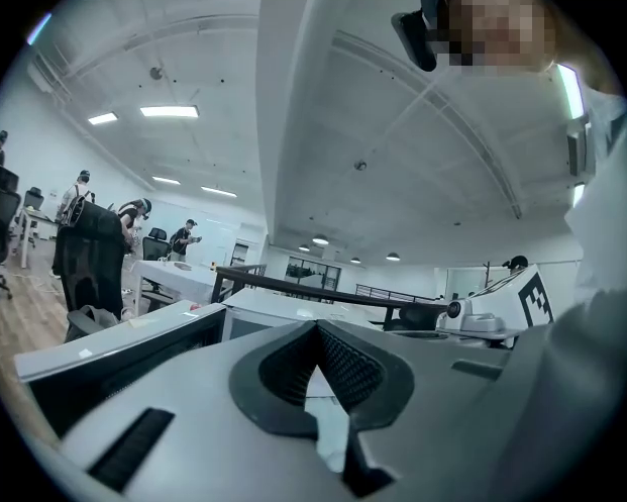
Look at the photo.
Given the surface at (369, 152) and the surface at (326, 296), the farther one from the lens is the surface at (369, 152).
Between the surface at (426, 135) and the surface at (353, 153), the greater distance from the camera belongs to the surface at (353, 153).
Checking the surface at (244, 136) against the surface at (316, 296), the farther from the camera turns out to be the surface at (244, 136).
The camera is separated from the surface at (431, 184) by 2.6 m.
